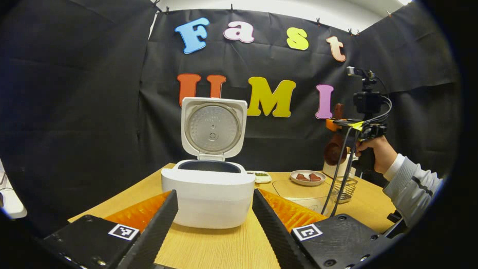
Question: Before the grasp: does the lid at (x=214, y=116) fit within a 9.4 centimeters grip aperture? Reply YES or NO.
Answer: NO

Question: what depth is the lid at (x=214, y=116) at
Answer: 57.5 centimeters

